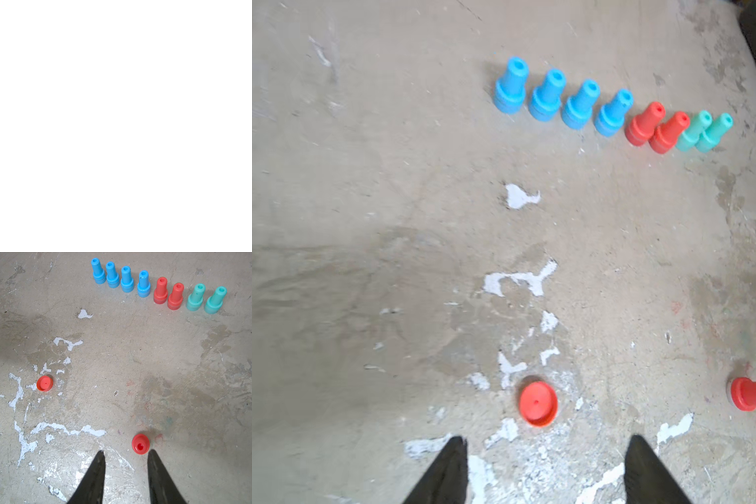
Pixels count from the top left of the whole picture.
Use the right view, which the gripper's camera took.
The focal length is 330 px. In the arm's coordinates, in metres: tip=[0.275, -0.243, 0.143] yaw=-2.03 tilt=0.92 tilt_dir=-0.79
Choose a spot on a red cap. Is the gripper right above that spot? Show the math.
Red cap: pixel (538, 403)
Where the gripper would land: (468, 430)
Offset right in the picture ≈ 0.045 m
Offset up in the picture ≈ 0.015 m
Picture right, in the arm's axes = (cos(yaw), sin(yaw)) = (cos(-2.03), sin(-2.03)) = (-0.443, -0.896)
Picture up, in the arm's axes = (-sin(yaw), cos(yaw)) = (0.896, -0.443)
Move = offset right · picture right + offset up · picture up = 0.045 · (-0.443, -0.896) + 0.015 · (0.896, -0.443) = (-0.006, -0.047) m
Target = tip + move = (0.275, -0.243) + (-0.006, -0.047) = (0.269, -0.290) m
Length of the move = √((-0.006)² + (-0.047)²) = 0.047 m
Lined up (within 0.02 m)? 0.047 ≥ 0.02, so no
